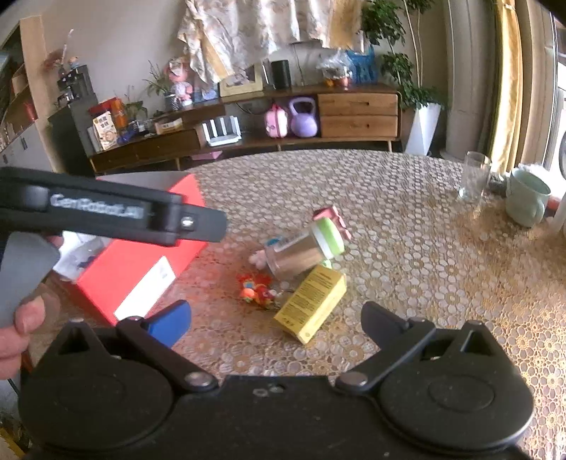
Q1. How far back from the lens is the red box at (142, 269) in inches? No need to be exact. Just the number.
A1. 11

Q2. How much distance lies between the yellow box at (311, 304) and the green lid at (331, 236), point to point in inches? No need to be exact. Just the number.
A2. 3

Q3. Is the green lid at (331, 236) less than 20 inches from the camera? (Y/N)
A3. Y.

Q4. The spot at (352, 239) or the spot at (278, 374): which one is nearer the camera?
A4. spot at (278, 374)

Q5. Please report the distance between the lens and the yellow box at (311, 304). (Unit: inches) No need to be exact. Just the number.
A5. 9

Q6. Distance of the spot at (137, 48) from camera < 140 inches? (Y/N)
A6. Y.

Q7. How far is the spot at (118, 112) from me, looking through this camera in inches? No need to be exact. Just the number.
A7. 73

